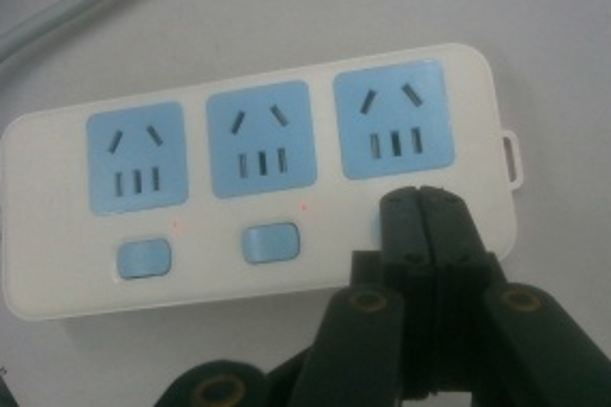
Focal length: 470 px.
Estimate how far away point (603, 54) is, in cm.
16.8
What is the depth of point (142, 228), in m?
0.148
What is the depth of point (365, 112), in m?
0.144
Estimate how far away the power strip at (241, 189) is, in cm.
15.9
